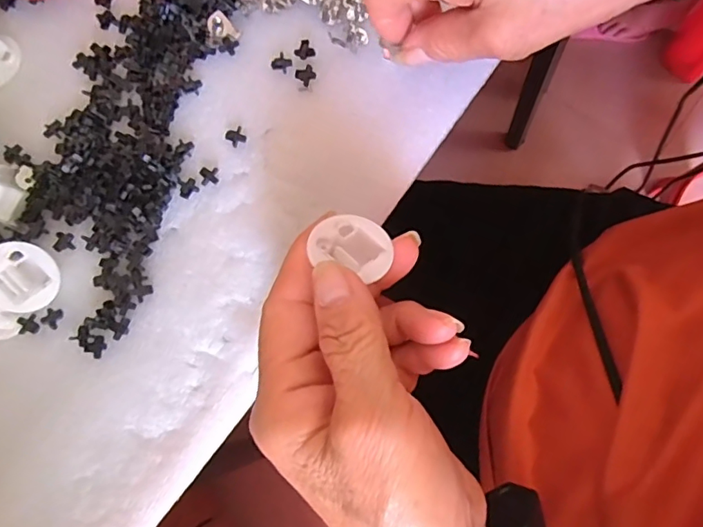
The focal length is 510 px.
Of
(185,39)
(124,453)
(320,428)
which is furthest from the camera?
(185,39)

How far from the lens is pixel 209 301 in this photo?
0.833ft

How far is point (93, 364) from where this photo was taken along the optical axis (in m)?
0.250

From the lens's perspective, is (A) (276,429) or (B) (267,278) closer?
(A) (276,429)

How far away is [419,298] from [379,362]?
0.267 m

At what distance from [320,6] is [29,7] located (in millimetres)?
167

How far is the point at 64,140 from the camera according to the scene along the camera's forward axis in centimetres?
27.9

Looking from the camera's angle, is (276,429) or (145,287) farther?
(145,287)

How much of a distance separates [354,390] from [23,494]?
190 mm

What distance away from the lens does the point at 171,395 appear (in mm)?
246

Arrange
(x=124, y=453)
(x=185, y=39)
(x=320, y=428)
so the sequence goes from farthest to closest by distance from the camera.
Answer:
1. (x=185, y=39)
2. (x=124, y=453)
3. (x=320, y=428)

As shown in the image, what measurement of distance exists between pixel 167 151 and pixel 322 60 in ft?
0.304

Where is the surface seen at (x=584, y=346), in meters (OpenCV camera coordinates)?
(0.128, 0.046, 0.273)

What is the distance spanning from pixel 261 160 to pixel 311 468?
163mm

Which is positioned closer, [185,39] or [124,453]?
[124,453]

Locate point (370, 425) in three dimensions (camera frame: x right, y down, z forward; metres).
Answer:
(0.006, 0.049, 0.152)

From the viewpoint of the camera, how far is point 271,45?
0.278 m

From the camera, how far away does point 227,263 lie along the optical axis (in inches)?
10.15

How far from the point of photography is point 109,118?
0.919 feet

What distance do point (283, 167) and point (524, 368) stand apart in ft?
0.585

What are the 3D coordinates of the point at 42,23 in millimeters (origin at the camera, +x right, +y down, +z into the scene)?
(-171, -133, 302)

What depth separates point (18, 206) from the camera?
26.6cm

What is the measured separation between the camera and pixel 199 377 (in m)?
0.248
